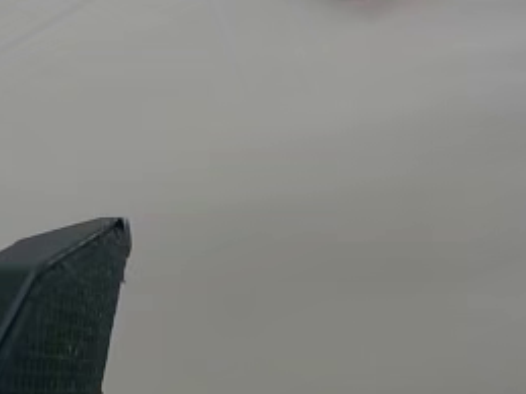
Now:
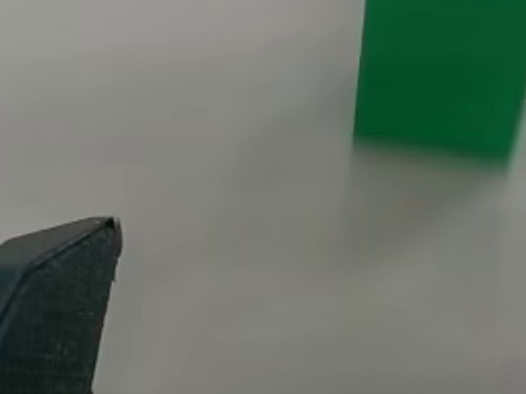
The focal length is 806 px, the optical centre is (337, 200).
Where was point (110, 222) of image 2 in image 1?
on the gripper
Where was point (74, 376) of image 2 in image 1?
on the gripper
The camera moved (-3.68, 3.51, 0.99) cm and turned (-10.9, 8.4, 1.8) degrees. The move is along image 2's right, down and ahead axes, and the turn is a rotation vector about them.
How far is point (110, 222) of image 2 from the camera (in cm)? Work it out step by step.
In image 1: it moves with the camera, so can't triangulate
Depth ≈ 9.8 cm
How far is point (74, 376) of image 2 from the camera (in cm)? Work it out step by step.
In image 1: it moves with the camera, so can't triangulate
Depth ≈ 8.4 cm
